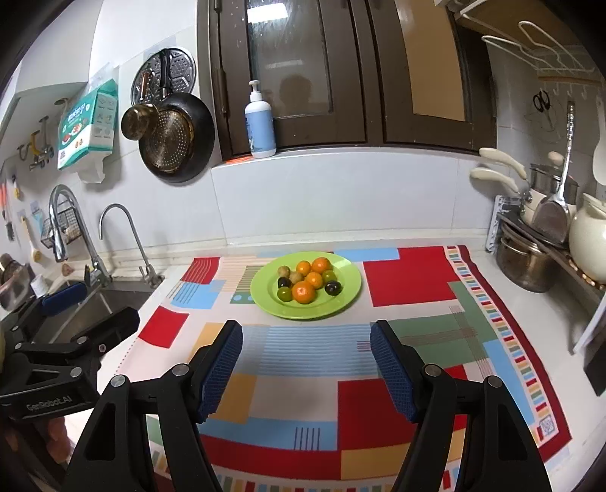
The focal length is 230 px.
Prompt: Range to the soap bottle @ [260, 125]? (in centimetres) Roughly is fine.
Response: approximately 44 centimetres

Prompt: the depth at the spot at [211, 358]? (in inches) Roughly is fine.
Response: approximately 3 inches

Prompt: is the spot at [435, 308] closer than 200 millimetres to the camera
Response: no

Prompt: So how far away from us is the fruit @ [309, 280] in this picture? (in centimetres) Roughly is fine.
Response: approximately 45 centimetres

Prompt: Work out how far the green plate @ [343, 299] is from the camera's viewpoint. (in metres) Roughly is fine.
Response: approximately 0.41 metres

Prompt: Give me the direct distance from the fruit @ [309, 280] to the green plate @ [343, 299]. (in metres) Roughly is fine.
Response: approximately 0.08 metres

